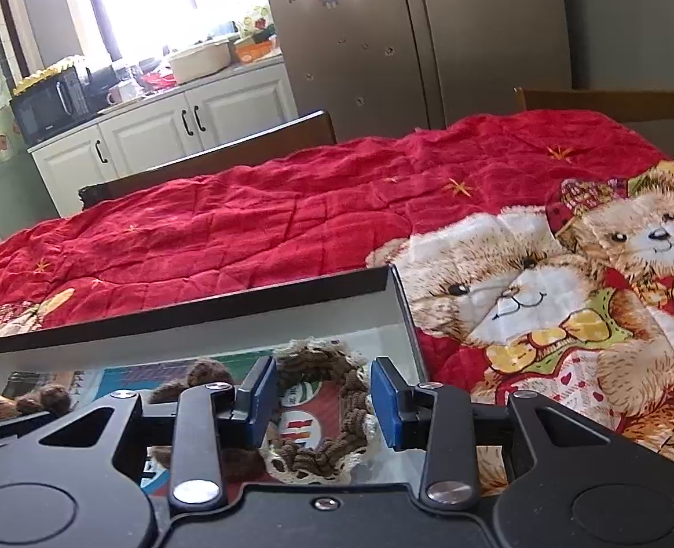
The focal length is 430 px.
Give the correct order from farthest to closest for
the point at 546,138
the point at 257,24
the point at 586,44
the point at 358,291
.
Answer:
the point at 257,24 → the point at 586,44 → the point at 546,138 → the point at 358,291

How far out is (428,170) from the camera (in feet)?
1.329

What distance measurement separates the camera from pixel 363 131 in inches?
50.39

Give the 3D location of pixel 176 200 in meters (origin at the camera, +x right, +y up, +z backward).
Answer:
(-0.184, 0.084, -0.468)

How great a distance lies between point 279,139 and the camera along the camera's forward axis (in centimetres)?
62.5

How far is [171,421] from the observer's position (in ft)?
0.278

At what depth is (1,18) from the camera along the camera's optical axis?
4.742 ft

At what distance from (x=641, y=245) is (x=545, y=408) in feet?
0.765

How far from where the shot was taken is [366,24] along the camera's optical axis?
109.5 centimetres

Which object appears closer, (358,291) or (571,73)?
(358,291)

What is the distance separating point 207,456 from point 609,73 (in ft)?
4.660

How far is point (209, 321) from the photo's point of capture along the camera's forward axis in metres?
0.243

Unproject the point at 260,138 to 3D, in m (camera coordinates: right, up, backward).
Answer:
(-0.119, 0.210, -0.640)

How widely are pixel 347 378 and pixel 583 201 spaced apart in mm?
236

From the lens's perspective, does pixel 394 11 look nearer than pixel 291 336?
No

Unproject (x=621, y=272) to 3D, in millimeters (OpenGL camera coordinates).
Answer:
(181, 0, -231)

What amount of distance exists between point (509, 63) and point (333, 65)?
542mm

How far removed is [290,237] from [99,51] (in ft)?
7.074

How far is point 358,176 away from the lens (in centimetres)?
43.0

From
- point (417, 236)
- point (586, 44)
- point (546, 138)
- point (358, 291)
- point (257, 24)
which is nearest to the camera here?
point (358, 291)

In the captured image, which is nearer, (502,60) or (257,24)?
(502,60)

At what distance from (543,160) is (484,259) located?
0.539ft

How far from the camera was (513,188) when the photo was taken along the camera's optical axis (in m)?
0.336
